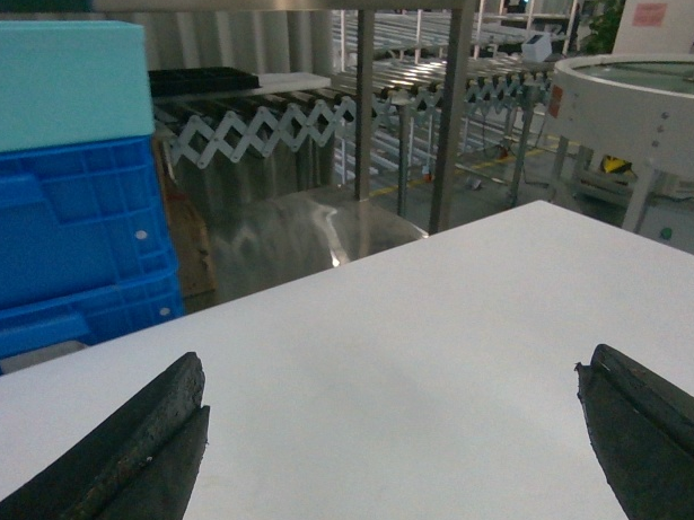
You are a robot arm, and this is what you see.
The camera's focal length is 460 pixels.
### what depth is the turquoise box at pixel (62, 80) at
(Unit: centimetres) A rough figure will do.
around 43 cm

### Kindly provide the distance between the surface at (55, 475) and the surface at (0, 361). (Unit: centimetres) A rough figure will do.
around 57 cm

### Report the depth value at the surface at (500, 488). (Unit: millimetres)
around 358 mm

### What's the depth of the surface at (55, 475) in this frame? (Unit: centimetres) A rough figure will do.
around 7 cm

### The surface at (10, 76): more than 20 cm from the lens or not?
yes

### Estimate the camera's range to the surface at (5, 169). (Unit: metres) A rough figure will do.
around 0.44 m

